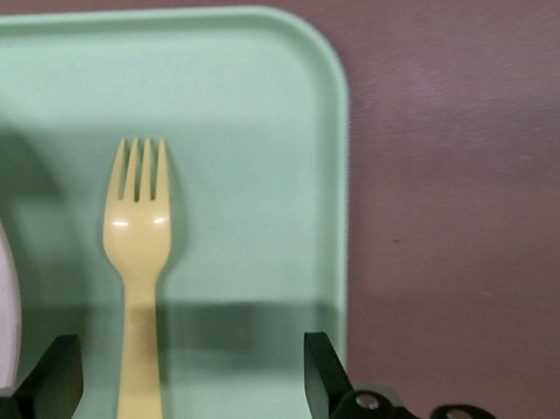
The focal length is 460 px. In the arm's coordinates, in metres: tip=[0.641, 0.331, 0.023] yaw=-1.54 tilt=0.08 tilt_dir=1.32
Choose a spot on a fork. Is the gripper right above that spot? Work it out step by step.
Fork: pixel (137, 216)
Where the gripper would land: (199, 326)
Error right in the image: about -0.021 m
Error up in the image: about 0.047 m
Image right, in the arm's axes = (cos(yaw), sin(yaw)) = (cos(-1.54), sin(-1.54)) = (0.031, -1.000)
Image up, in the arm's axes = (-sin(yaw), cos(yaw)) = (1.000, 0.031)
Move = error right * image right + error up * image up = -0.021 * (0.031, -1.000) + 0.047 * (1.000, 0.031) = (0.046, 0.022) m
New position = tip + move = (0.641, 0.331) + (0.046, 0.022) = (0.687, 0.353) m
Distance to move = sqrt(0.046^2 + 0.022^2) = 0.051 m
Lined up (within 0.02 m)? 0.051 >= 0.02, so no
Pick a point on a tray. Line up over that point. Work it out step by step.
Tray: pixel (34, 96)
Where the gripper would land: (199, 326)
Error right in the image: about -0.061 m
Error up in the image: about 0.092 m
Image right, in the arm's axes = (cos(yaw), sin(yaw)) = (cos(-1.54), sin(-1.54)) = (0.031, -1.000)
Image up, in the arm's axes = (-sin(yaw), cos(yaw)) = (1.000, 0.031)
Move = error right * image right + error up * image up = -0.061 * (0.031, -1.000) + 0.092 * (1.000, 0.031) = (0.090, 0.064) m
New position = tip + move = (0.641, 0.331) + (0.090, 0.064) = (0.731, 0.395) m
Distance to move = sqrt(0.090^2 + 0.064^2) = 0.110 m
Lined up already (within 0.02 m)? 0.110 >= 0.02, so no
